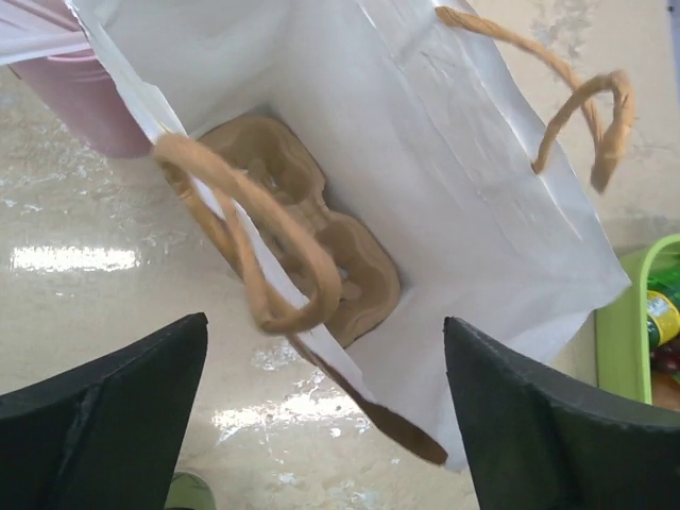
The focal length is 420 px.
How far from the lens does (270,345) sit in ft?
1.265

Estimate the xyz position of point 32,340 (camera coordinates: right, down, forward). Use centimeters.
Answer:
(-25.4, 6.6, 33.1)

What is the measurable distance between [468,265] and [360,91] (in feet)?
0.408

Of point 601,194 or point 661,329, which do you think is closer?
point 661,329

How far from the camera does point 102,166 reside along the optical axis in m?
0.358

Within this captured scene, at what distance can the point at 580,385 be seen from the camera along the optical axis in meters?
0.087

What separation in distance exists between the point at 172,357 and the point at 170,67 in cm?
20.1

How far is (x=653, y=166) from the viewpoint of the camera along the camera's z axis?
55.5 cm

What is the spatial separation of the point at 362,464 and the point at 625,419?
1.253 ft

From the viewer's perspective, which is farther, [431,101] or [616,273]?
[431,101]

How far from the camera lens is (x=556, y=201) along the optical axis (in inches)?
6.96

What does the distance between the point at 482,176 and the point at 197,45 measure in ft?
0.592

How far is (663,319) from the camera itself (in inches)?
17.35

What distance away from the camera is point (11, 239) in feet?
1.093

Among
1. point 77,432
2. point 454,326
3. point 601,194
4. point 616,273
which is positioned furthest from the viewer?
point 601,194

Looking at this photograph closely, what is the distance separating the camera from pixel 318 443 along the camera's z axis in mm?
391

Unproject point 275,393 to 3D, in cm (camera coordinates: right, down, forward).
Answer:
(-6.6, 12.5, 38.3)

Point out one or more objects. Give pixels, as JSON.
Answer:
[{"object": "twisted handle", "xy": [276, 266]}, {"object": "pulp cup carrier", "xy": [320, 234]}]
